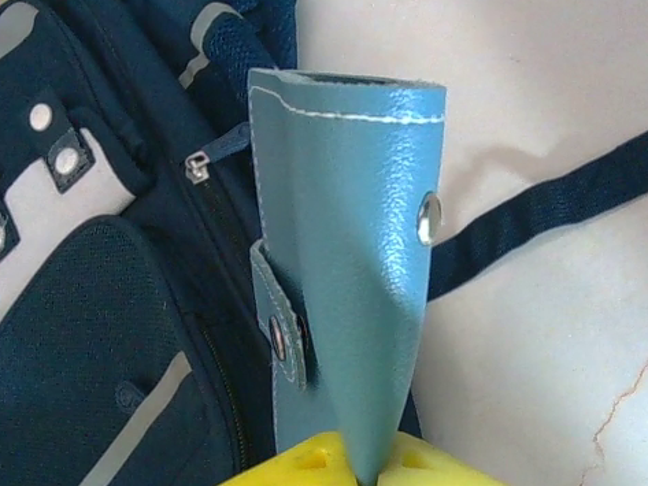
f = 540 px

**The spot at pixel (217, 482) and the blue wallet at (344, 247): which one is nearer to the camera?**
Of the spot at pixel (217, 482) and the blue wallet at (344, 247), nearest the camera position is the blue wallet at (344, 247).

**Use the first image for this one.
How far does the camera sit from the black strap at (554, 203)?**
From where the picture was taken, the black strap at (554, 203) is about 24.3 centimeters away.

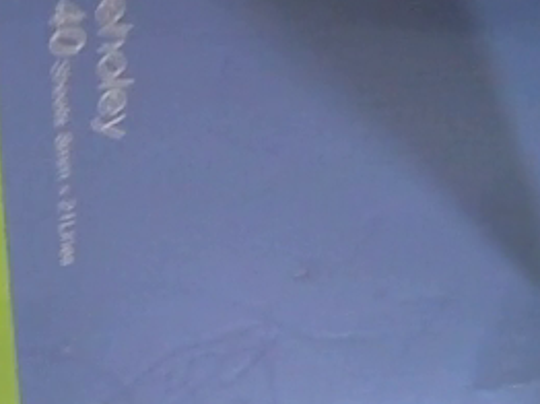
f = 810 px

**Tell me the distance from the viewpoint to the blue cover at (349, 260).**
The blue cover at (349, 260) is at a depth of 14.5 centimeters.

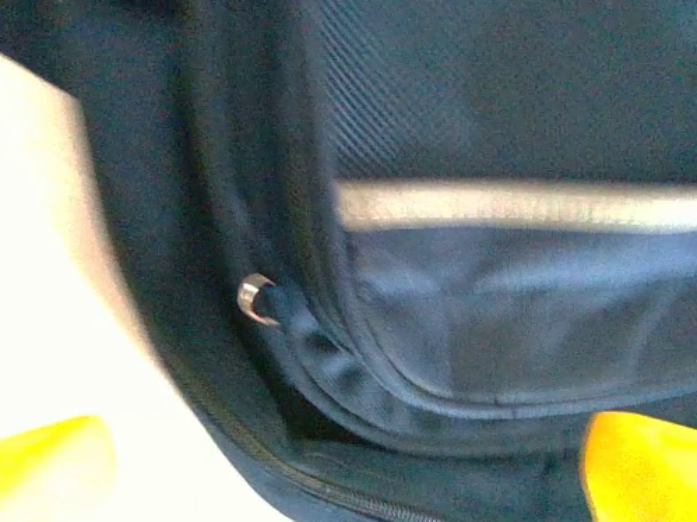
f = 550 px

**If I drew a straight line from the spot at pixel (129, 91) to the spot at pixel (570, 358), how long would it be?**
The straight-line distance between the spot at pixel (129, 91) and the spot at pixel (570, 358) is 14.6 centimeters.

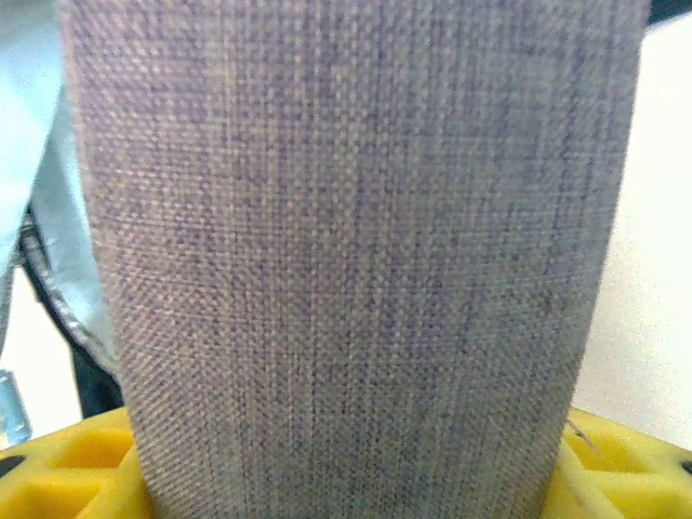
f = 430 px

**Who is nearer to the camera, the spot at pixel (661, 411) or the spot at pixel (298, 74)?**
In this photo, of the spot at pixel (661, 411) and the spot at pixel (298, 74), the one closer to the camera is the spot at pixel (298, 74).

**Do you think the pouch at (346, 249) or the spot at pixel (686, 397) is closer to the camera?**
Between the pouch at (346, 249) and the spot at pixel (686, 397), the one closer to the camera is the pouch at (346, 249).

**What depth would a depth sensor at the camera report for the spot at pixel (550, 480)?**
The estimated depth of the spot at pixel (550, 480) from the camera is 6.0 centimeters.

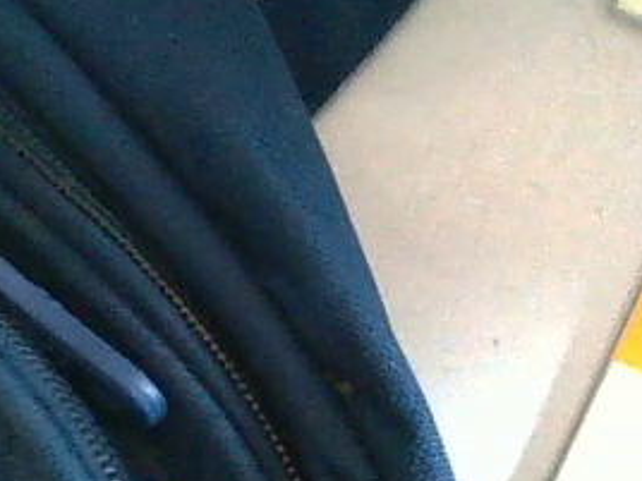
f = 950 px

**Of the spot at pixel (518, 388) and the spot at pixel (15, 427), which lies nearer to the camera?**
Out of the spot at pixel (518, 388) and the spot at pixel (15, 427), closest to the camera is the spot at pixel (15, 427).

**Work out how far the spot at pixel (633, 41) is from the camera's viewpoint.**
From the viewpoint of this photo, the spot at pixel (633, 41) is 18.0 centimeters away.

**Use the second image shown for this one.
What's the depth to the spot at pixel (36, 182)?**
The spot at pixel (36, 182) is at a depth of 11.3 centimeters.

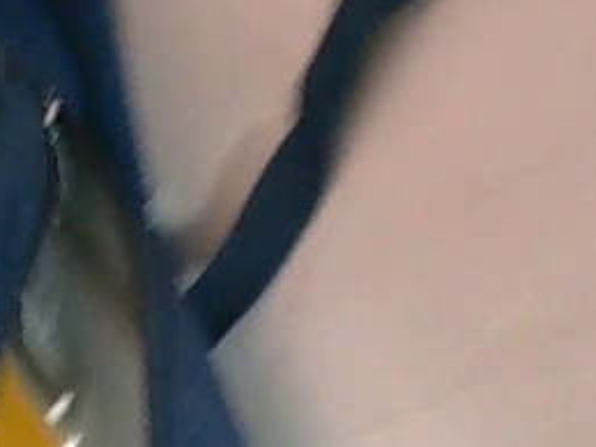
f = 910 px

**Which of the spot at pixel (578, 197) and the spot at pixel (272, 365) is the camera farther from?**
Given the spot at pixel (578, 197) and the spot at pixel (272, 365), the farther one from the lens is the spot at pixel (272, 365).

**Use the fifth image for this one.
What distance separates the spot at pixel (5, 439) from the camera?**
The camera sees the spot at pixel (5, 439) at a depth of 10.9 centimeters.

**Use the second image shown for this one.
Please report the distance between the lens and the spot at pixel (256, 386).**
The spot at pixel (256, 386) appears at a camera distance of 14.1 centimeters.

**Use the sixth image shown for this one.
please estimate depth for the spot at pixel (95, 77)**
The z-distance from the camera to the spot at pixel (95, 77) is 31.4 centimeters.

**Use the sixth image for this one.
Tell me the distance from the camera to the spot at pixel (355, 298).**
The camera depth at the spot at pixel (355, 298) is 25.8 centimeters.

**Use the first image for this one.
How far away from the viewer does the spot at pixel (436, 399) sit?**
The spot at pixel (436, 399) is at a depth of 26.0 centimeters.

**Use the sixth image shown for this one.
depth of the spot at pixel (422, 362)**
Relative to the camera, the spot at pixel (422, 362) sits at a depth of 24.2 centimeters.

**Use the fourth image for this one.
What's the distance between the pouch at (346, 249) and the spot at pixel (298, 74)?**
The distance separating the pouch at (346, 249) and the spot at pixel (298, 74) is roughly 2.0 centimeters.

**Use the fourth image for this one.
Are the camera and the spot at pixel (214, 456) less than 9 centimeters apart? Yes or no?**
yes

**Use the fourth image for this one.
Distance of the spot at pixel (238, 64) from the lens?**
The spot at pixel (238, 64) has a depth from the camera of 4.5 centimeters.

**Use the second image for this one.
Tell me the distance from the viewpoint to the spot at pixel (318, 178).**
In camera coordinates, the spot at pixel (318, 178) has a depth of 13.8 centimeters.

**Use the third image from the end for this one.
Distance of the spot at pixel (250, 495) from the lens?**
In camera coordinates, the spot at pixel (250, 495) has a depth of 5.7 centimeters.

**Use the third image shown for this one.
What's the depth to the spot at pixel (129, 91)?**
The spot at pixel (129, 91) sits 14.8 centimeters from the camera.

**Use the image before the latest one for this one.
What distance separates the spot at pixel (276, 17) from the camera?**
The distance between the lens and the spot at pixel (276, 17) is 18.0 centimeters.

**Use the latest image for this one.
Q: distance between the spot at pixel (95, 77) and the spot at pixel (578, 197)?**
The estimated distance from the spot at pixel (578, 197) to the spot at pixel (95, 77) is 17.3 centimeters.

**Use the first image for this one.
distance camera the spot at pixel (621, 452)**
Along the camera's viewing axis, the spot at pixel (621, 452) is 21.7 centimeters out.

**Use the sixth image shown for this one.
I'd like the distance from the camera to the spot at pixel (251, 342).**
Looking through the camera, the spot at pixel (251, 342) is about 28.6 centimeters away.

